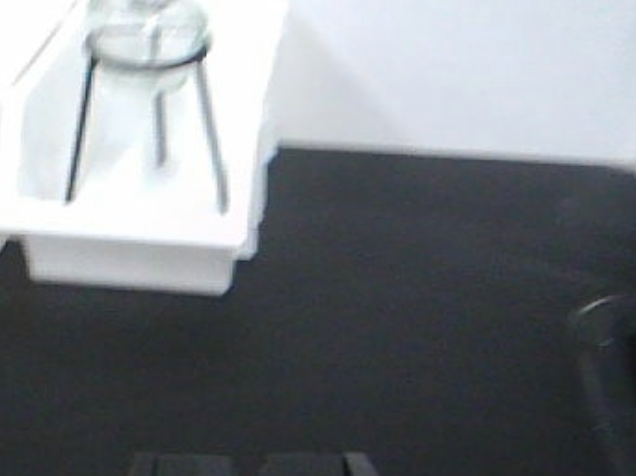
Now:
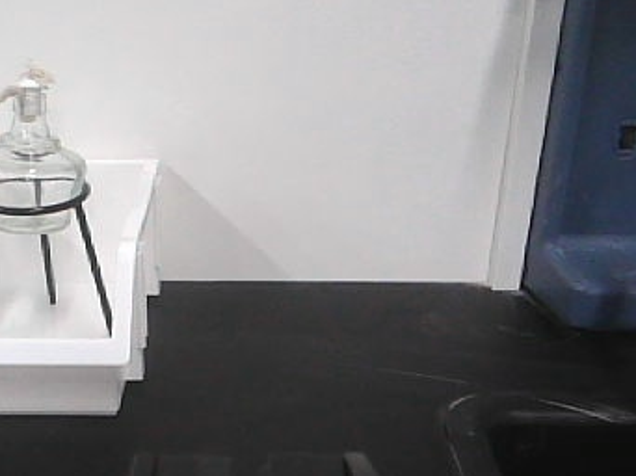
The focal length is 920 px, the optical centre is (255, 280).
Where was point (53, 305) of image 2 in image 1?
[164, 164]
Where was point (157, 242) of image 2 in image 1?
[279, 103]
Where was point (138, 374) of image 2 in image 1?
[250, 254]
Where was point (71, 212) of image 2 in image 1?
[189, 70]
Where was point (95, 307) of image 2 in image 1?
[209, 172]
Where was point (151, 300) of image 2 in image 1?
[270, 169]
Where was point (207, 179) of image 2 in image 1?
[335, 32]
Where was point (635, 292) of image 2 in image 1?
out of view
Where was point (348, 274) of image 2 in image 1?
[481, 144]
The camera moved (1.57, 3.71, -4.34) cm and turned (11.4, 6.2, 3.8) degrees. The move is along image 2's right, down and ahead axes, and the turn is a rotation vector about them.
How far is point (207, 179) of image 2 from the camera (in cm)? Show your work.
Match in image 1: (335, 32)
Lens distortion: small
With the camera's turn undone = (335, 32) rotated by (-11.4, -6.2, -3.8) degrees = (224, 220)
Parallax in y = 220 - 179 = 41 px
Pixels from centre = 220 - 280 = -60 px
Depth = (focal length * move down - pixels from centre * move ahead) / parallax = (920 * 3.71 - (-60) * (-4.34)) / 41 = (3413.2 - 260.4) / 41 = 3152.8 / 41 = 76.9 cm
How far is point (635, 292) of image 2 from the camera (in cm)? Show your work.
Match in image 1: out of view, so can't triangulate
Depth ~ 69.8 cm
